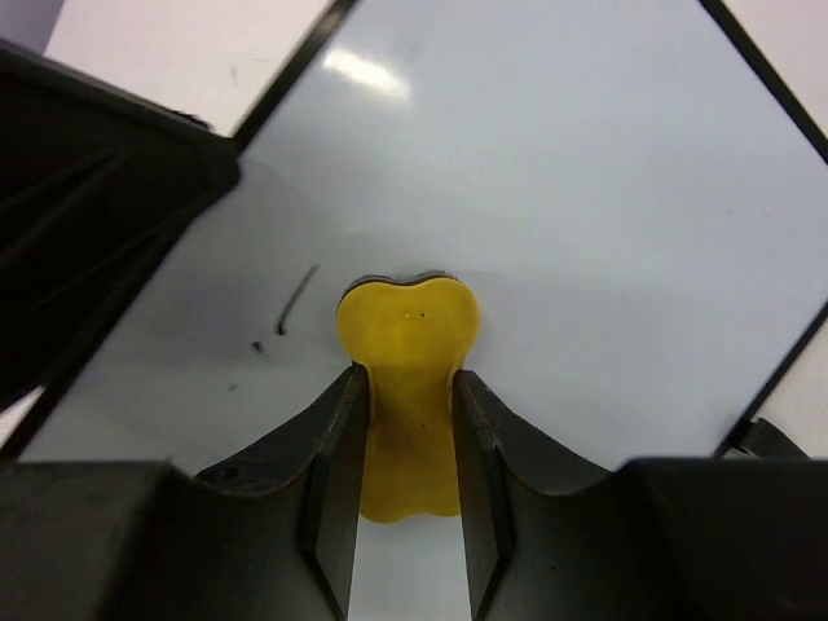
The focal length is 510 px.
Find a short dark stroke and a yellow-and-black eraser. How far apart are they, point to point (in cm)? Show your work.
Short dark stroke: at (294, 299), depth ≈ 15.5 cm
Yellow-and-black eraser: at (406, 321), depth ≈ 13.7 cm
Gap in the image plane ≈ 3.5 cm
Depth gap = 15.5 − 13.7 = 1.8 cm
Total distance = √(gap in the image plane² + depth gap²) = √(3.5² + 1.8²) = 3.9 cm
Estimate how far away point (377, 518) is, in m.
0.15
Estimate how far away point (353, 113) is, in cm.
14.9
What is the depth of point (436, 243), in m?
0.16
